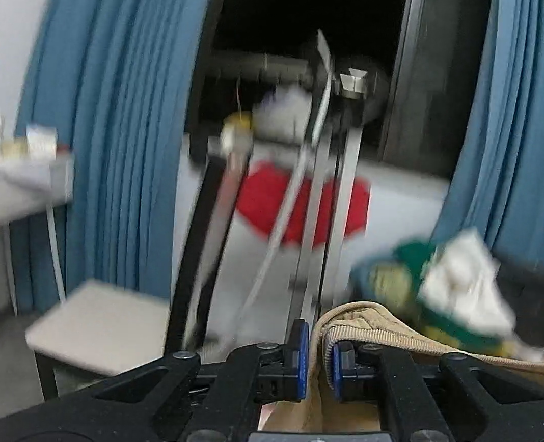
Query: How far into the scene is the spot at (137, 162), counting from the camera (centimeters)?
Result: 154.3 centimeters, roughly.
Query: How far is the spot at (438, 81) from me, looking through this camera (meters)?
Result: The camera is 1.485 meters from the spot at (438, 81).
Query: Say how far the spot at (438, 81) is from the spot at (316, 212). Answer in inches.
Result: roughly 37.5 inches
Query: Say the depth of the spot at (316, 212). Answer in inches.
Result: 41.9 inches, roughly.
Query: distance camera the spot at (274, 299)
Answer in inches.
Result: The camera is 56.2 inches from the spot at (274, 299).
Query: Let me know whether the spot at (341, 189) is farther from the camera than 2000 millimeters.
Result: No
